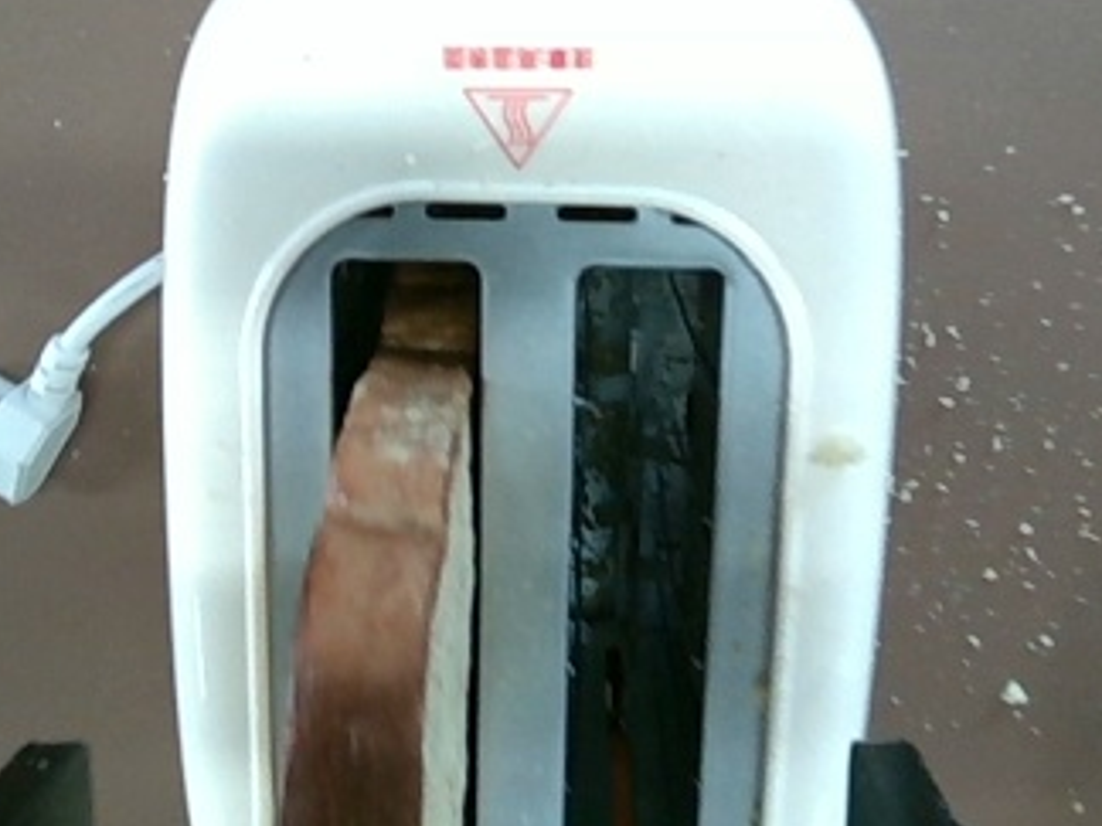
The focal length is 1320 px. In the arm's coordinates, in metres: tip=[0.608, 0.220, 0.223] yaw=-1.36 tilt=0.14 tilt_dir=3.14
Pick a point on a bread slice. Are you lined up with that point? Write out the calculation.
Bread slice: pixel (375, 786)
Where the gripper would land: (508, 540)
Gap right in the picture ≈ -0.013 m
Gap up in the picture ≈ -0.001 m
Picture right, in the arm's axes = (cos(yaw), sin(yaw)) = (cos(-1.36), sin(-1.36)) = (0.209, -0.978)
Picture up, in the arm's axes = (-sin(yaw), cos(yaw)) = (0.978, 0.209)
Move = gap right × picture right + gap up × picture up = -0.013 × (0.209, -0.978) + (-0.001) × (0.978, 0.209) = (-0.004, 0.013) m
Goal = tip + move = (0.608, 0.220) + (-0.004, 0.013) = (0.604, 0.233) m
Length of the move = √((-0.004)² + 0.013²) = 0.014 m
Lined up (within 0.02 m)? 0.014 < 0.02, so yes
